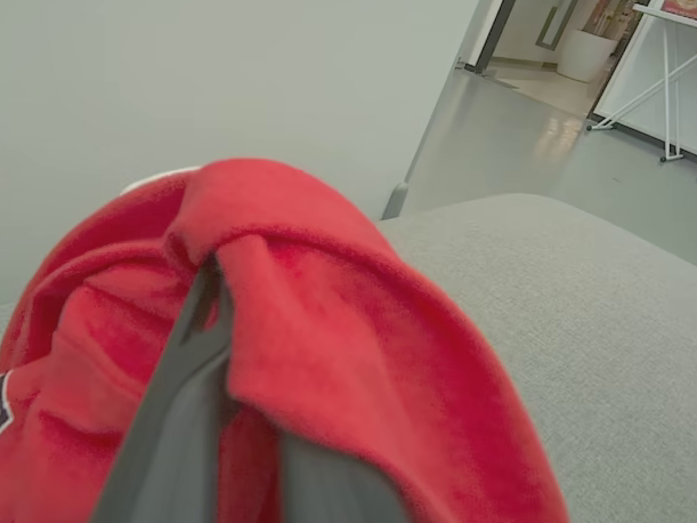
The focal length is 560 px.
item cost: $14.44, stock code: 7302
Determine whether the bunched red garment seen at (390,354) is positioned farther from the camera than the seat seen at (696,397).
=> No
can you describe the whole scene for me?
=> a gripper with dark grey fingers is up against some bunched red fabric, which is on a light grey textured surface. there's a plain pale panel behind it. further back you can see a shiny grey floor, a white stand with legs and a doorway with a big white pot.
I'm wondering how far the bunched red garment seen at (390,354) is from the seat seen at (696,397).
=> 54.5 cm
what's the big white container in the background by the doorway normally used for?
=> holding a plant
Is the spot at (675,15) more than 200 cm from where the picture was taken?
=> Yes
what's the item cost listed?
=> the item cost is listed as $14.44.
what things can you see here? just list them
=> red fabric, grey gripper fingers, grey textured surface, pale panel, white stand, white pot, doorway
